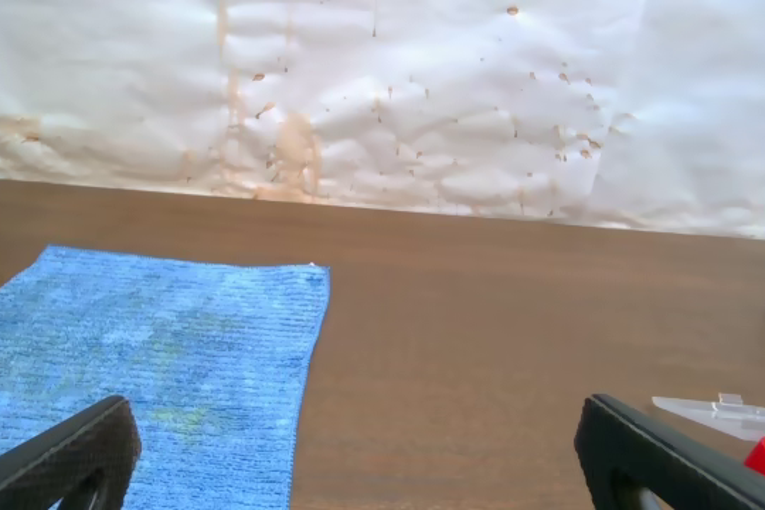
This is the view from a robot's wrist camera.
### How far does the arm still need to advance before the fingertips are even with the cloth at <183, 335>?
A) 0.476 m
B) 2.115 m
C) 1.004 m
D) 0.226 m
D)

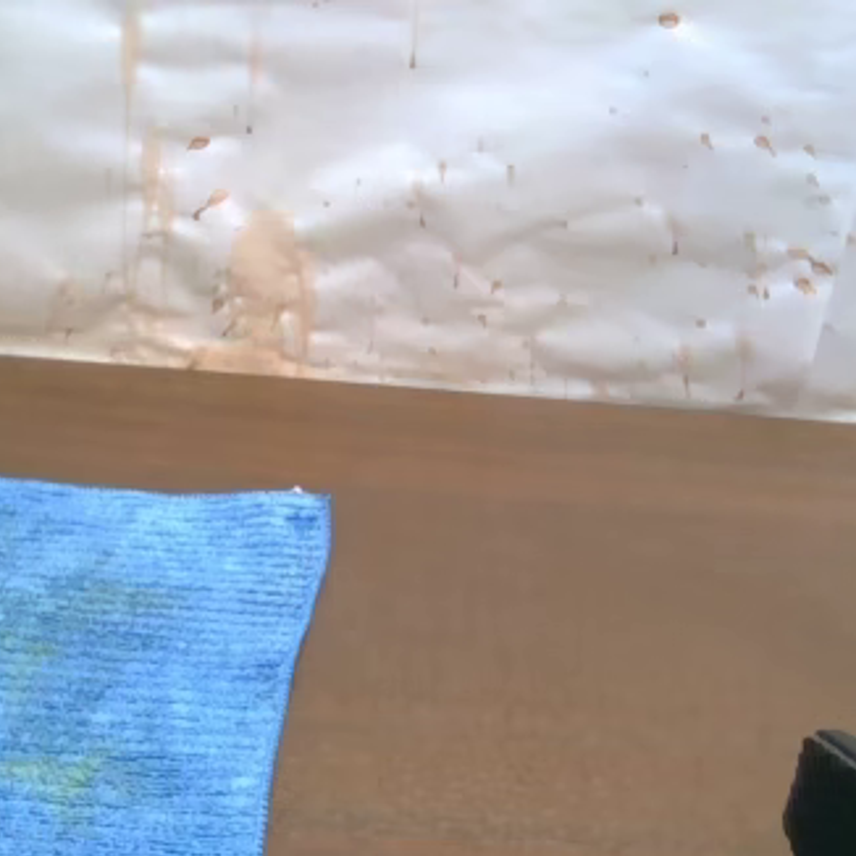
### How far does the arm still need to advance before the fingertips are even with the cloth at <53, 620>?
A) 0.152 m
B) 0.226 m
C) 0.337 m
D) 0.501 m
B)

